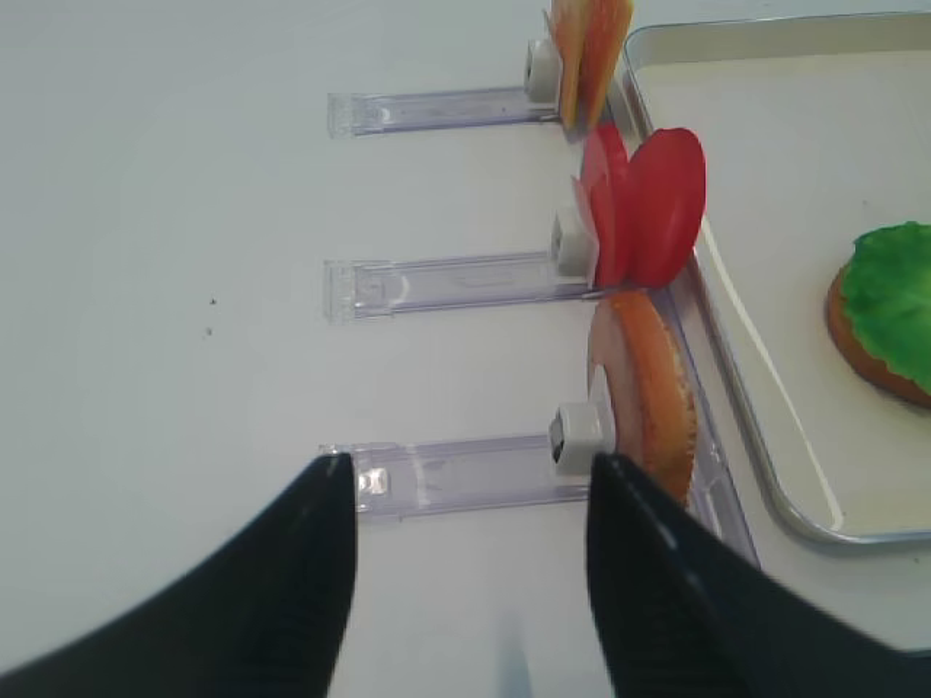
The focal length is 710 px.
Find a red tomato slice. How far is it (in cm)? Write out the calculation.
Location: (666, 166)
Endpoints: (666, 130), (666, 282)
Size in the image = 282 − 130 = 152 px
Real size ≈ 7.4 cm
Depth = focal length × real size / size in the image = 710 × 7.4 / 152 = 34.6 cm
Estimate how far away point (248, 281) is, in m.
0.398
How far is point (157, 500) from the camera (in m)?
0.325
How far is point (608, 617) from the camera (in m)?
0.105
